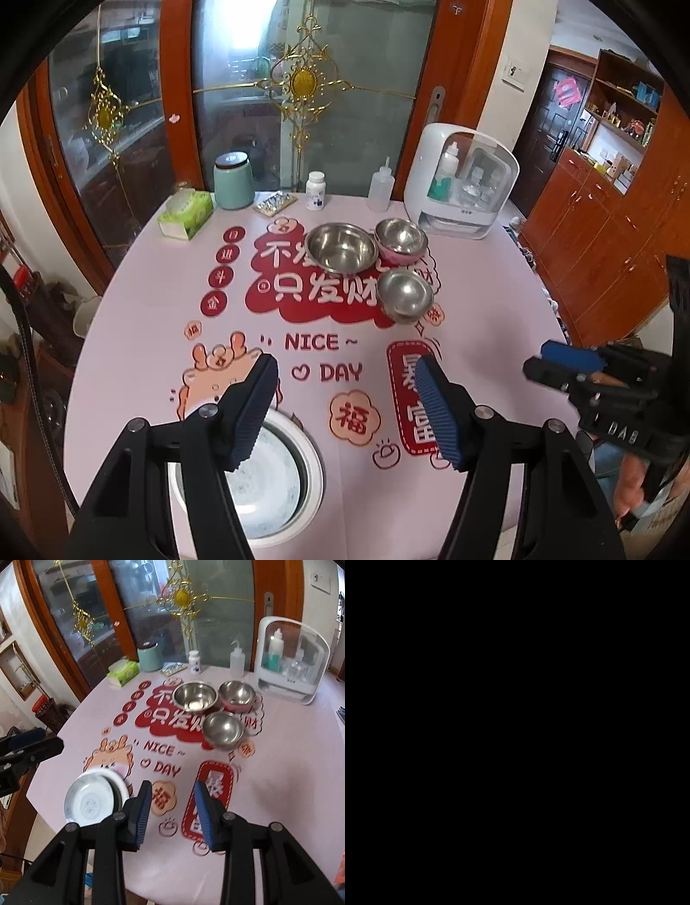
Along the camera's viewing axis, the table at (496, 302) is 569mm out.
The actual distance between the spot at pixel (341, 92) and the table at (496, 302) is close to 659mm.
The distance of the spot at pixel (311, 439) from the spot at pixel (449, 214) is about 587mm.
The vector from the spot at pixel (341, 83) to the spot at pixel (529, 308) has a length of 760mm.
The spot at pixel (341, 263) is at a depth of 579mm.
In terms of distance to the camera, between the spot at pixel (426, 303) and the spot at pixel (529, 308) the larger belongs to the spot at pixel (529, 308).
